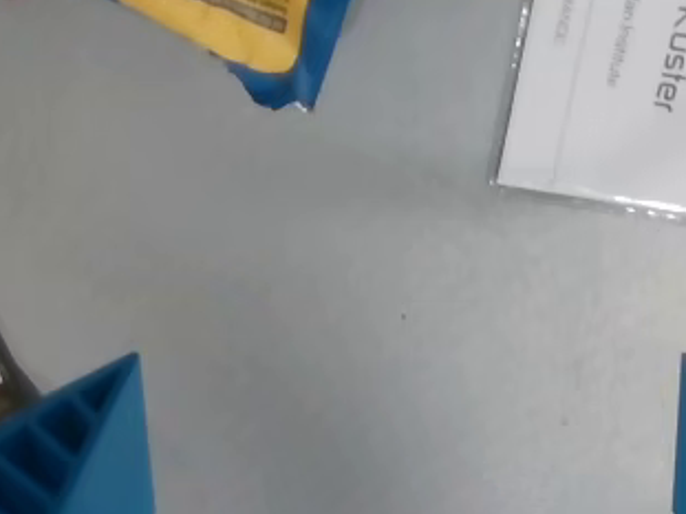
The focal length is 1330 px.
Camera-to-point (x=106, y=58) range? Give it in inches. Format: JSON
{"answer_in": 13.9}
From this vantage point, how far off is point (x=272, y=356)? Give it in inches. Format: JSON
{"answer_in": 14.9}
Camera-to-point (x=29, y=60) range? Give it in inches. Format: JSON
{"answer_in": 13.9}
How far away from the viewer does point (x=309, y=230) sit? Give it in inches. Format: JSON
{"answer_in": 14.4}
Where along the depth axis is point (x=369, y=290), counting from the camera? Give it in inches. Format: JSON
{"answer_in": 14.6}
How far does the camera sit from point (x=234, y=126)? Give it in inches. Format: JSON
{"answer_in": 14.1}
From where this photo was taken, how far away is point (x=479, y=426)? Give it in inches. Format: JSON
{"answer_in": 15.1}
